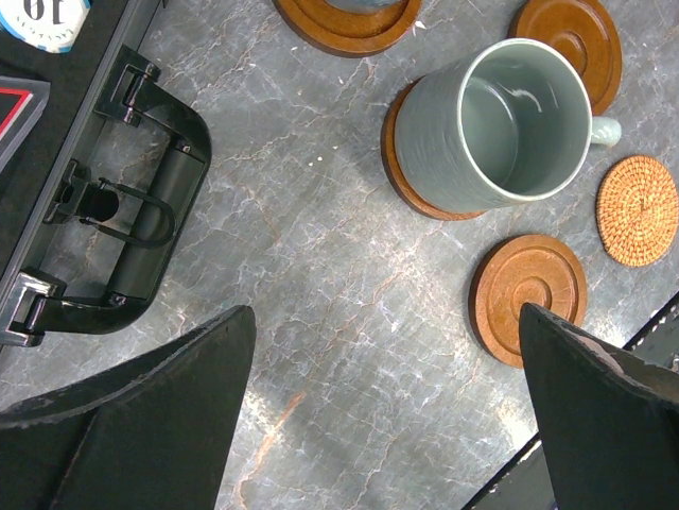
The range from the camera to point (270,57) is 31 cm.
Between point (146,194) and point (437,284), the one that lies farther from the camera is point (437,284).
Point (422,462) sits 35 cm from the camera.
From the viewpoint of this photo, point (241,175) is 31 cm away.
